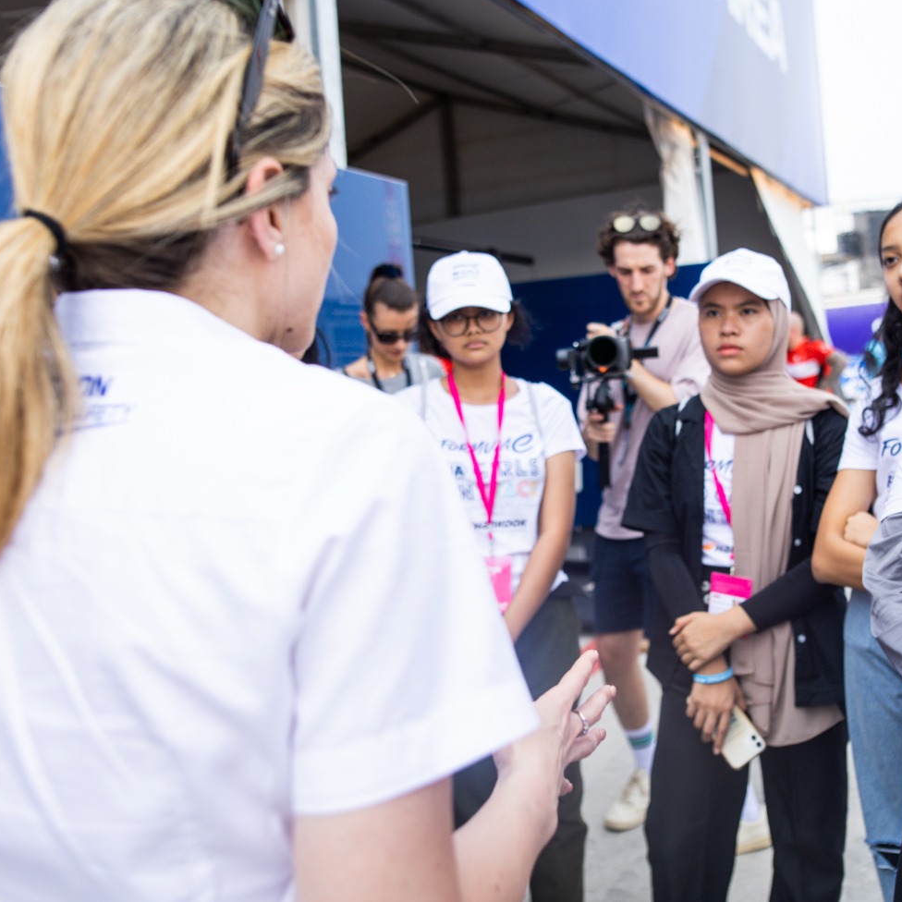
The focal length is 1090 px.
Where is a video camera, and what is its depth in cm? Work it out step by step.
Pixel: (600, 377)
Edges: (600, 335), (602, 485)
Size in pixels = sqrt((602 - 600)^2 + (485 - 335)^2) = 150 px
Physical size: about 34.2 cm
Depth = focal length * physical size / size in pixels = 1090 * 34.2 / 150 = 248.5 cm
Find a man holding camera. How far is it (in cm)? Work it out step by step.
Pixel: (622, 441)
Edges: (618, 827), (649, 214)
Size in pixels = sqrt((649 - 618)^2 + (827 - 214)^2) = 614 px
Physical size: about 150.2 cm
Depth = focal length * physical size / size in pixels = 1090 * 150.2 / 614 = 266.6 cm
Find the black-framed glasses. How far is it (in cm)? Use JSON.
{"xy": [262, 31], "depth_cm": 75.6}
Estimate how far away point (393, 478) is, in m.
0.671
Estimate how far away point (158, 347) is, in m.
0.714
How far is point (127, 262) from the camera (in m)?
0.731
